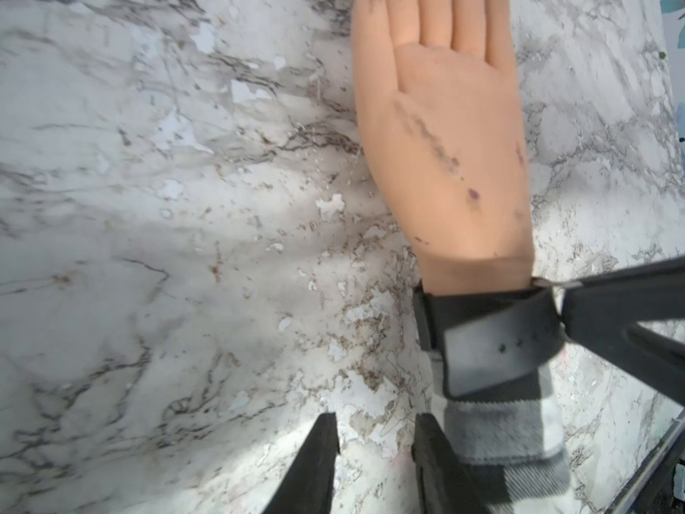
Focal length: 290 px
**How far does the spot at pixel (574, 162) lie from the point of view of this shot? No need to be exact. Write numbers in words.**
ten inches

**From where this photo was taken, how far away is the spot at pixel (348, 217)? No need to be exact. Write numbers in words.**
six inches

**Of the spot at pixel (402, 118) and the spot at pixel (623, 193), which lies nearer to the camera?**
the spot at pixel (402, 118)

